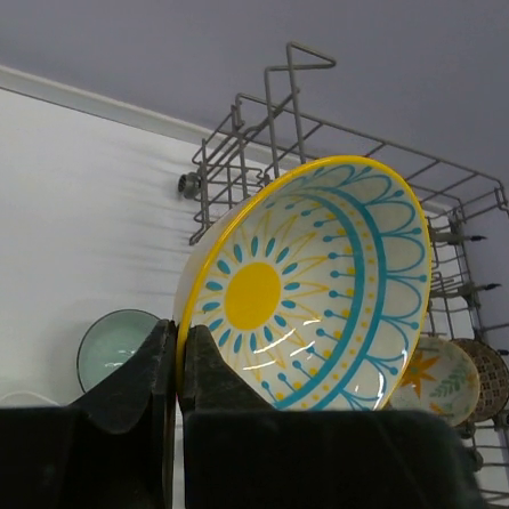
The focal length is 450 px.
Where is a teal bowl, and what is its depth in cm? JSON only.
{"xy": [118, 333], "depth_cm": 47.8}
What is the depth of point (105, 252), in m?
0.53
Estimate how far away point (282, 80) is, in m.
0.57
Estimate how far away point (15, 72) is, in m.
0.54
